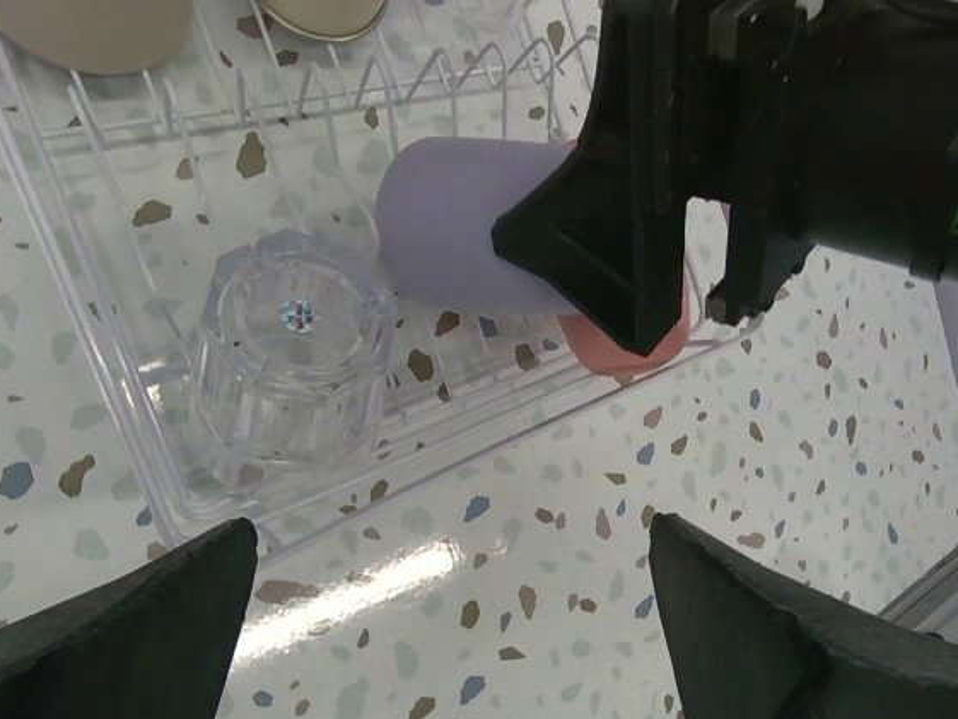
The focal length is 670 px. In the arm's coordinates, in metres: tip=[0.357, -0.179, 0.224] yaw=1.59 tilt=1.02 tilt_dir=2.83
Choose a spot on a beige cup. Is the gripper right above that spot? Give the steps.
Beige cup: pixel (87, 35)
Going straight down, the gripper lands at: (271, 501)
Error right in the image: about -0.088 m
Error up in the image: about 0.197 m
Image right, in the arm's axes = (cos(yaw), sin(yaw)) = (cos(1.59), sin(1.59)) = (-0.019, 1.000)
Image up, in the arm's axes = (-sin(yaw), cos(yaw)) = (-1.000, -0.019)
Move = error right * image right + error up * image up = -0.088 * (-0.019, 1.000) + 0.197 * (-1.000, -0.019) = (-0.195, -0.092) m
Target = tip + move = (0.357, -0.179) + (-0.195, -0.092) = (0.162, -0.271) m
Distance to move = sqrt((-0.195)^2 + (-0.092)^2) = 0.216 m
Lined up (within 0.02 m)? 0.216 >= 0.02, so no
